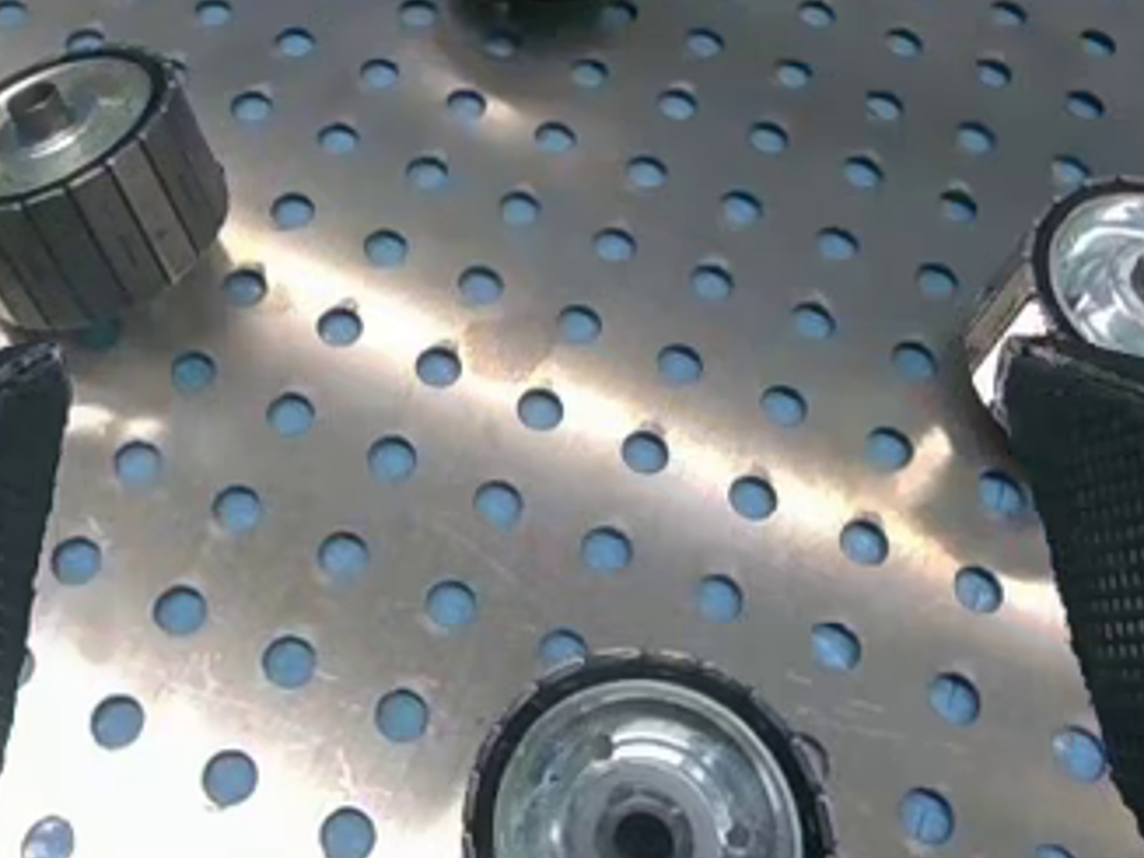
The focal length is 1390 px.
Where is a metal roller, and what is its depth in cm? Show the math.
Location: (82, 180)
Edges: (22, 75), (136, 304)
Span in the image = sqrt((136 - 22)^2 + (304 - 75)^2) = 256 px
Physical span ≈ 4.2 cm
Depth = focal length * physical span / span in the image = 1390 * 4.2 / 256 = 22.8 cm
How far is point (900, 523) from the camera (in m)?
0.215
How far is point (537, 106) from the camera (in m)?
0.261
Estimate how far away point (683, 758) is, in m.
0.185
